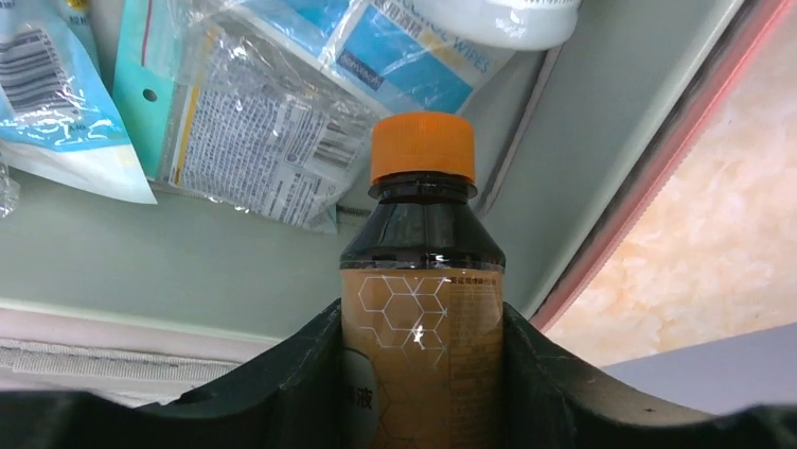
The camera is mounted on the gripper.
Would you say the orange cap is less than 10 centimetres from the gripper's fingertips? True or false?
true
Fingertips to the amber syrup bottle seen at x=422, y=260, what's the distance? A rough figure will do. Write numbers in words.
five centimetres
